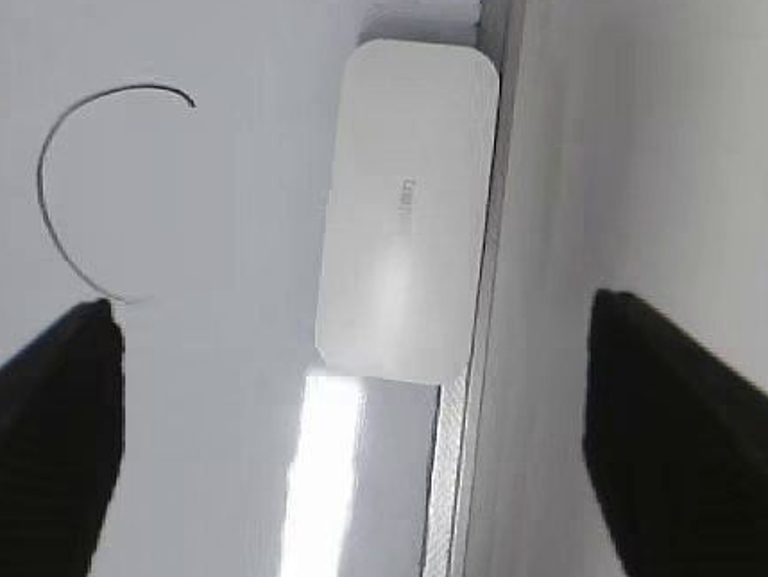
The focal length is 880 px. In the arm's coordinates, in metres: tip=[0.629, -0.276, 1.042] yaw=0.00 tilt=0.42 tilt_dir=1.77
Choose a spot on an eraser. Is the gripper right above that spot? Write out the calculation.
Eraser: at (403, 206)
Going straight down, the gripper lands at: (390, 223)
Offset right in the picture ~ 0.006 m
Offset up in the picture ~ 0.007 m
Picture right, in the arm's axes = (cos(yaw), sin(yaw)) = (cos(0.00), sin(0.00)) = (1.000, 0.000)
Picture up, in the arm's axes = (-sin(yaw), cos(yaw)) = (0.000, 1.000)
Move = offset right * picture right + offset up * picture up = 0.006 * (1.000, 0.000) + 0.007 * (0.000, 1.000) = (0.006, 0.007) m
Target = tip + move = (0.629, -0.276) + (0.006, 0.007) = (0.635, -0.269) m
Length of the move = sqrt(0.006**2 + 0.007**2) = 0.009 m
Lined up (within 0.02 m)? 0.009 < 0.02, so yes
